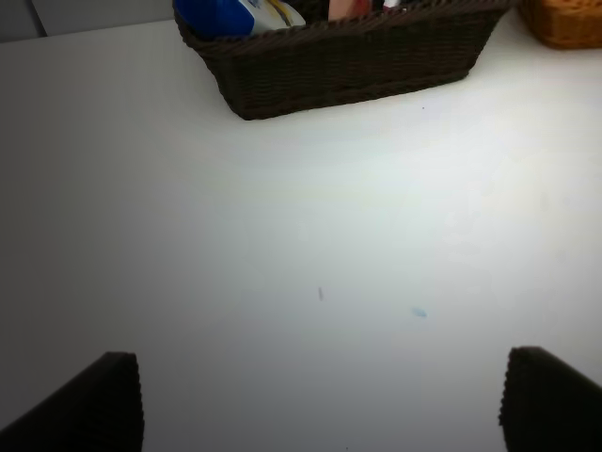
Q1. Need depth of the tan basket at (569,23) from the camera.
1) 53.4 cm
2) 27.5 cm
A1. 1)

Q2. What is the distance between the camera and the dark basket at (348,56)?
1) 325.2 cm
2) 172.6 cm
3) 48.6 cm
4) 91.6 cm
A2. 3)

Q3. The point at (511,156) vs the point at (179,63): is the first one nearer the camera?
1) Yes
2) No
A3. 1)

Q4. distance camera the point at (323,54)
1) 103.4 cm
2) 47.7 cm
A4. 2)

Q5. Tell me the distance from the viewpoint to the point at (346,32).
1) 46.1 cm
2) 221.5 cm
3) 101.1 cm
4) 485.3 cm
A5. 1)

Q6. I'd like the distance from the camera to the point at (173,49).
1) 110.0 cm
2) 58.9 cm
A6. 2)

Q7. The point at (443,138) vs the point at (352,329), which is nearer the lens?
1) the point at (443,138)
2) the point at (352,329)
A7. 2)

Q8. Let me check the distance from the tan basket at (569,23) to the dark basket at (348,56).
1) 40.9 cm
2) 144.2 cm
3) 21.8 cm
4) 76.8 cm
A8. 3)

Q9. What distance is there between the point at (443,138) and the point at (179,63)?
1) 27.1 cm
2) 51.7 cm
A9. 1)

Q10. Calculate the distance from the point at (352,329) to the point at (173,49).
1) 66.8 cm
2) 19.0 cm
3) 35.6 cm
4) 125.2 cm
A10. 3)

